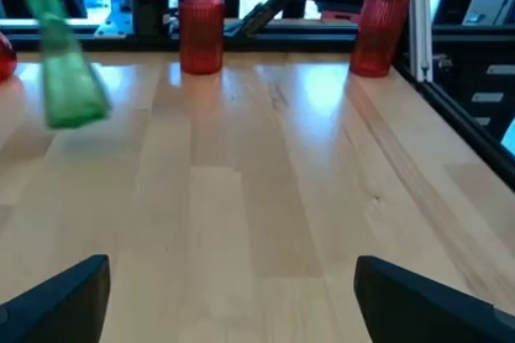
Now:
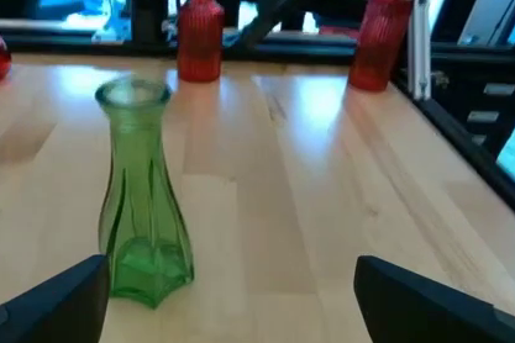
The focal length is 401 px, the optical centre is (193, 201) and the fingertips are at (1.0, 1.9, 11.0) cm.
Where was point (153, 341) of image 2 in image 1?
[163, 325]
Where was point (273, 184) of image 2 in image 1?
[277, 172]
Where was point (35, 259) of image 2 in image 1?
[51, 255]
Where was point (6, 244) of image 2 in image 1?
[22, 240]
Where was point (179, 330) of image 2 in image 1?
[189, 314]
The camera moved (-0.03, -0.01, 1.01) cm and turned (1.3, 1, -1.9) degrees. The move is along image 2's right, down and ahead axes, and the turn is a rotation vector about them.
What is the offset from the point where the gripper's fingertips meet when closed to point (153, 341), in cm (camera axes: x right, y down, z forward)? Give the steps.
Match in image 1: (163, 325)
Lens distortion: small
Without the rotation = (163, 325) rotated by (-1.3, -1, 1.9) degrees = (151, 334)
Shift in y = 334 − 341 = -7 px, too small to triangulate
Depth ≈ 22.7 cm
Right of the camera = (x − centre x) × depth / focal length = (153 − 193) × 22.7 / 401 = -2.3 cm
Down from the camera = (y − centre y) × depth / focal length = (341 − 201) × 22.7 / 401 = 7.9 cm
Offset = (right, down, depth) − fingertips = (-2.3, 7.9, 22.7) − (1.0, 1.9, 11.0) = (-3.3, 6.0, 11.7) cm
Would closing now pinch that exact spot? no
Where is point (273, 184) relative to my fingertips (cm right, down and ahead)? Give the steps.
Match in image 1: (277, 172)
Lens distortion: small
Without the rotation = (277, 172) rotated by (-1.3, -1, 1.9) degrees = (270, 184)
Shift in x = 270 − 273 = -3 px, too small to triangulate
Depth ≈ 35.2 cm
Right of the camera = (x − centre x) × depth / focal length = (273 − 193) × 35.2 / 401 = 7.0 cm
Down from the camera = (y − centre y) × depth / focal length = (184 − 201) × 35.2 / 401 = -1.5 cm
Offset = (right, down, depth) − fingertips = (7.0, -1.5, 35.2) − (1.0, 1.9, 11.0) = (6.0, -3.4, 24.2) cm
Would closing now pinch that exact spot? no
